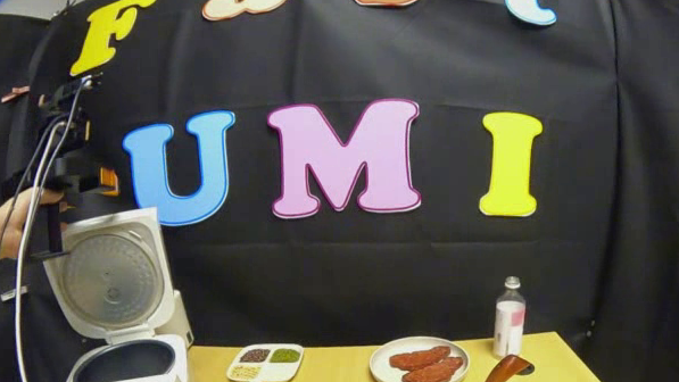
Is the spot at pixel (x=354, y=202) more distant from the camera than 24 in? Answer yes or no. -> Yes.
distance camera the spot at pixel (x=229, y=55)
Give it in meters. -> Roughly 0.887 m.
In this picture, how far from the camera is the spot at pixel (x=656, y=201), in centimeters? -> Roughly 68.8 cm.
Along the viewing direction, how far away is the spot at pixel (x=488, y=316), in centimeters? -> Roughly 83.2 cm.
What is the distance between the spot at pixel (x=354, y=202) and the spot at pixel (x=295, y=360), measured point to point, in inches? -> Roughly 16.9 in.
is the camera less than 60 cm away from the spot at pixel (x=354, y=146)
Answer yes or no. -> No.
